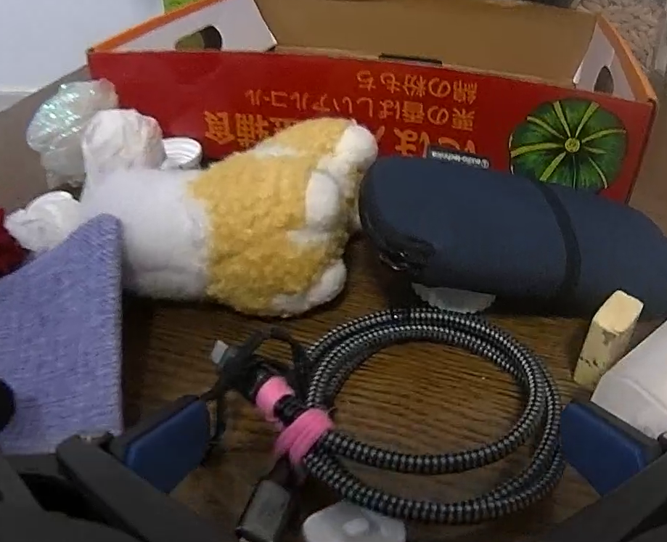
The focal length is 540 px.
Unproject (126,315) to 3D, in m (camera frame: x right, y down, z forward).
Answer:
(-0.089, 0.019, 0.220)

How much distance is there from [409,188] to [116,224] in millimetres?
110

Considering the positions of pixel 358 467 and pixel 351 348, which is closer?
pixel 358 467

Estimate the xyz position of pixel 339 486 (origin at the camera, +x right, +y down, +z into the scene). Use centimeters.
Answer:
(0.1, 5.9, 13.9)

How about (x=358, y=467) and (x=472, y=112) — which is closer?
(x=358, y=467)

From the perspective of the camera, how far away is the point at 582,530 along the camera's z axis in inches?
2.32

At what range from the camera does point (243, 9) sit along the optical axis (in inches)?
18.07

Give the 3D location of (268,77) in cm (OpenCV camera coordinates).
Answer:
(-3.6, -10.2, 27.3)

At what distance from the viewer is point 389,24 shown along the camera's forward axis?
45.2 cm

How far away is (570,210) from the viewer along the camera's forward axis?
0.20 meters

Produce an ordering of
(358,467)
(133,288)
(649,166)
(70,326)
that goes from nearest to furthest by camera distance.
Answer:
1. (358,467)
2. (70,326)
3. (133,288)
4. (649,166)

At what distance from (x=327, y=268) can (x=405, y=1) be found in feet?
1.11

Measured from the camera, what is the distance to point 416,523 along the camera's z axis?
0.474 ft

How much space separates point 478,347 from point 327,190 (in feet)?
0.26

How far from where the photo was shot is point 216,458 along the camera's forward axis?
166 mm

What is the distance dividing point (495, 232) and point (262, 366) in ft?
0.30

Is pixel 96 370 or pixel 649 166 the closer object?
pixel 96 370

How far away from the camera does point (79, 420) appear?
0.16m

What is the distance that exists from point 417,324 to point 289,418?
0.07 metres

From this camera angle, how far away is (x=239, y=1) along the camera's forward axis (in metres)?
0.45

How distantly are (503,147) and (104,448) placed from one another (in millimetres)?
230

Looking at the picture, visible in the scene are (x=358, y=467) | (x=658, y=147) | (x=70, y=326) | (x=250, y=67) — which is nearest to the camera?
(x=358, y=467)

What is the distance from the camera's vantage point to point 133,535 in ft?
0.21
